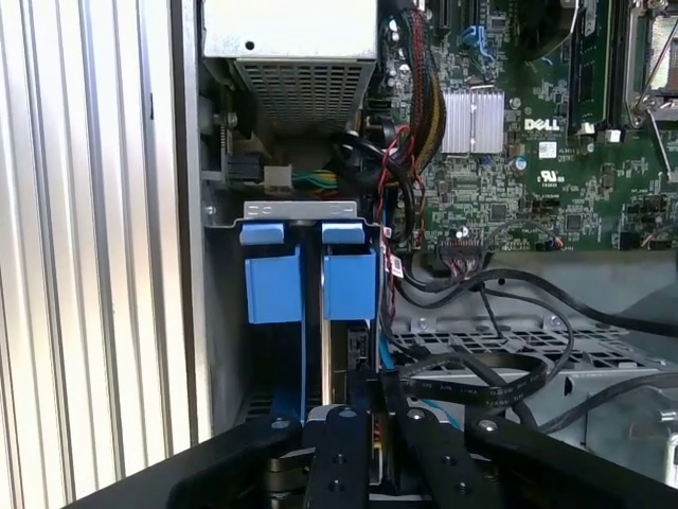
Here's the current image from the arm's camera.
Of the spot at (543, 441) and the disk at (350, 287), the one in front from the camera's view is the spot at (543, 441).
